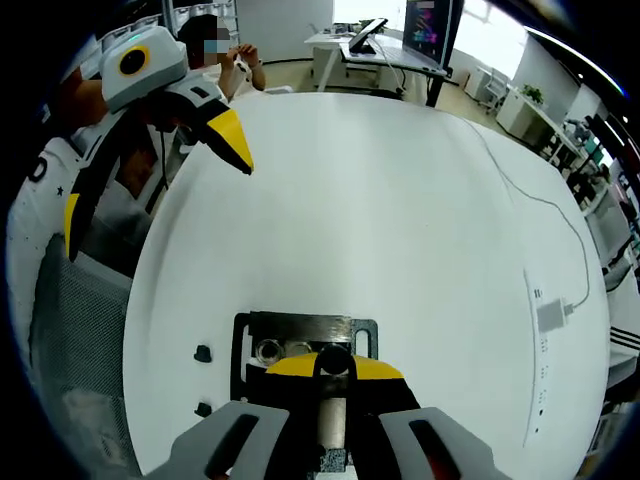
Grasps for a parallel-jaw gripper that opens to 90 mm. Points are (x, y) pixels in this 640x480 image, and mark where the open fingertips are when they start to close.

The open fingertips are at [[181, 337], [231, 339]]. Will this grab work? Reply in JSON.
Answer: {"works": false, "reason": "slips"}

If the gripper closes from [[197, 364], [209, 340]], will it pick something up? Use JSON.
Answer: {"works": true}

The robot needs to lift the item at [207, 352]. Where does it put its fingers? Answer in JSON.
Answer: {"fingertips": [[203, 334], [206, 373]]}

